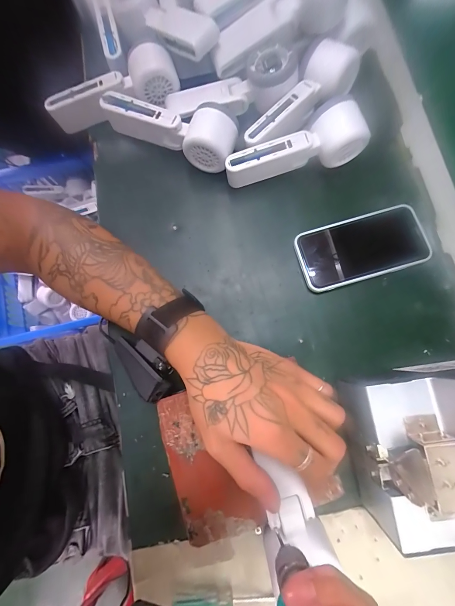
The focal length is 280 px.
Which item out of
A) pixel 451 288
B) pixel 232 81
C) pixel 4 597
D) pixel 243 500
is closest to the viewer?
pixel 243 500

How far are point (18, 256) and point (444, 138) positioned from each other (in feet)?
1.832

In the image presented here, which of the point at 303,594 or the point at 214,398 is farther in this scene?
the point at 214,398

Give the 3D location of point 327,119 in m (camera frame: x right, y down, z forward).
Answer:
(0.114, -0.209, 0.321)

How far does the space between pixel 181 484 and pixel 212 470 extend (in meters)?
0.031

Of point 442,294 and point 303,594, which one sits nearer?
point 303,594

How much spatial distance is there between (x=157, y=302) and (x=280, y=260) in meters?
0.159

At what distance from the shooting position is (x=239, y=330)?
327 mm

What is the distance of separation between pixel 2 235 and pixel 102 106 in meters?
0.199

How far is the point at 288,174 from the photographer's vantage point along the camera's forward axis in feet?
1.169

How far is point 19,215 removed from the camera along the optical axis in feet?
0.897

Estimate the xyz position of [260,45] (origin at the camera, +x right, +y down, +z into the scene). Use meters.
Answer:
(0.039, -0.300, 0.329)

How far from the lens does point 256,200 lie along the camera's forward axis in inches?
14.11

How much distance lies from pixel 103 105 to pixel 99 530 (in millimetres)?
553

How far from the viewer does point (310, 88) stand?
1.069ft

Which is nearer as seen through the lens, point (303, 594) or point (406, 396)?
point (303, 594)

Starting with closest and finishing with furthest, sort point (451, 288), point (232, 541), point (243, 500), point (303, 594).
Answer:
point (303, 594) < point (243, 500) < point (232, 541) < point (451, 288)

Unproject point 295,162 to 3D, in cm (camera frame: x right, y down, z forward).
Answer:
(8.4, -17.1, 34.4)

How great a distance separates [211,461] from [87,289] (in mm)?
201

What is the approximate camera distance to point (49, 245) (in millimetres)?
277

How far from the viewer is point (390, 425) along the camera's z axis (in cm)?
22.8

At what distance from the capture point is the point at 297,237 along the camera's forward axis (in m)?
0.337

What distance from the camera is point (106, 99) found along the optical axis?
0.339m
